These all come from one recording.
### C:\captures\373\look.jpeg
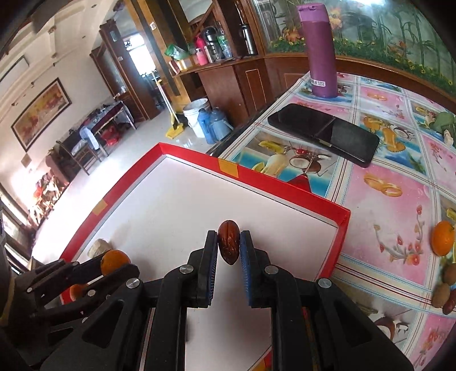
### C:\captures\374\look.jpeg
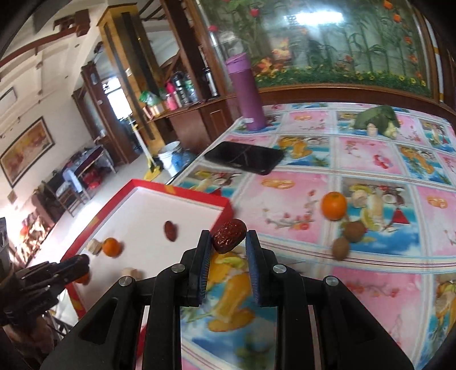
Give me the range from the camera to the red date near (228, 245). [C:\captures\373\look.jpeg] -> 11.5cm
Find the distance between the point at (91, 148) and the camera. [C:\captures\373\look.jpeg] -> 255.7cm
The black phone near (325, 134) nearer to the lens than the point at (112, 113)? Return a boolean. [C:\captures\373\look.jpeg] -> true
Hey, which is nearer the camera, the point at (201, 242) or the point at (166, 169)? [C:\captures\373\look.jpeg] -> the point at (201, 242)
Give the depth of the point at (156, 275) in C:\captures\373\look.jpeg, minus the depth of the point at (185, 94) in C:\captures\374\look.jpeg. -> -143.1cm
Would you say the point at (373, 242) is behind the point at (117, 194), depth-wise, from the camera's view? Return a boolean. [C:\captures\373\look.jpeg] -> false
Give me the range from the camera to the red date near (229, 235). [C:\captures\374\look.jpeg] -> 11.8cm
